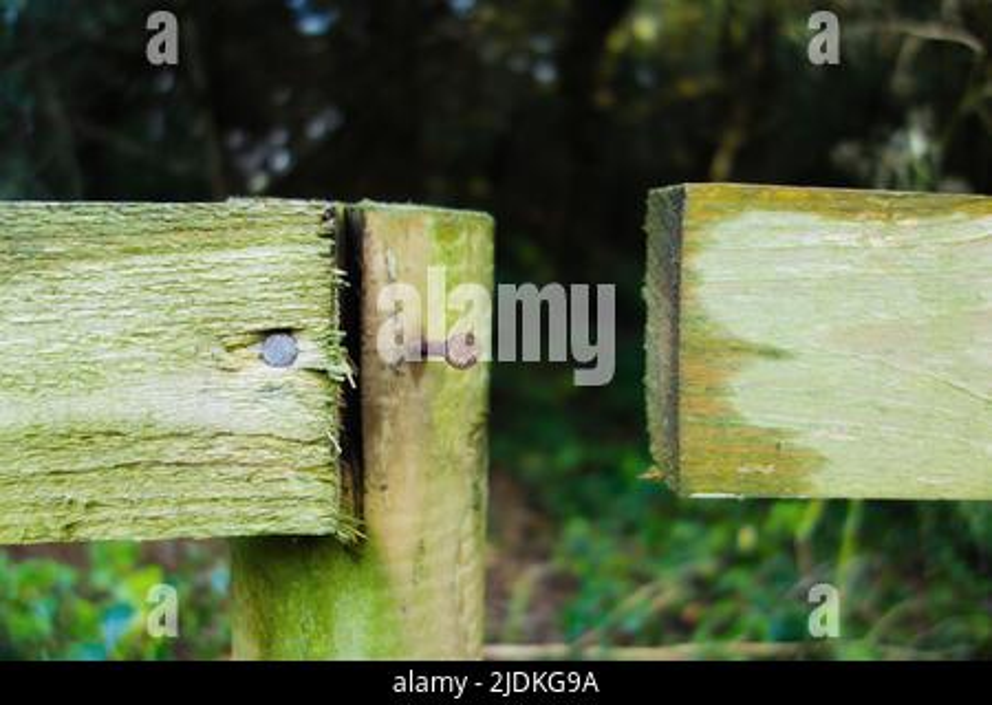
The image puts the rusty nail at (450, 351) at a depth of 529 millimeters.
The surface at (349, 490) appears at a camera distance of 526 millimeters.
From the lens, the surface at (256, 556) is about 547 millimeters away.
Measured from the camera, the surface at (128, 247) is 491 millimeters away.
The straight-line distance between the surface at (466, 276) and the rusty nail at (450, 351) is 26 millimeters.
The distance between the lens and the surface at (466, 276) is 534 millimeters.
